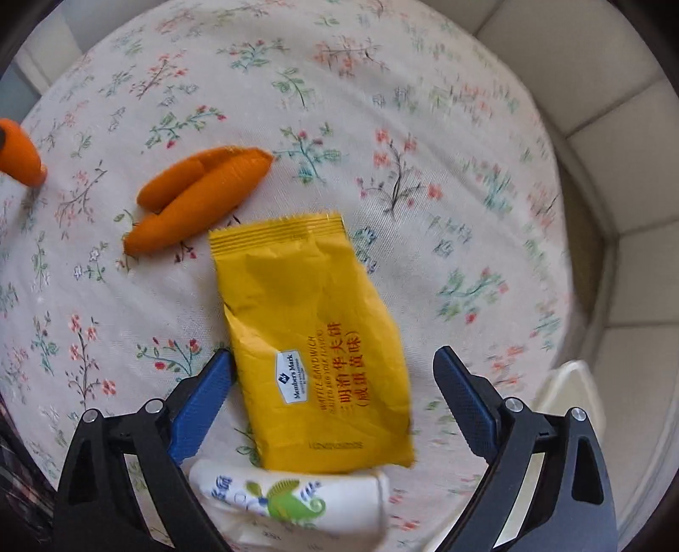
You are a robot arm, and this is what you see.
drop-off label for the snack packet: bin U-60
How far away does the yellow snack wrapper at pixel [305, 322] sit from the point where this was shot? ~0.105 m
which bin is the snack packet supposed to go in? it should go in bin U-60.
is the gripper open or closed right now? the gripper is open, with its two fingers spread apart.
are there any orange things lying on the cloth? yes, there are orange carrot-like pieces on it.
Is distance camera to pixel [151, 289] smaller than 0.07 m? Return a boolean. false
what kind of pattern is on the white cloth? it has small sprigs of flowers and leaves scattered all over it.
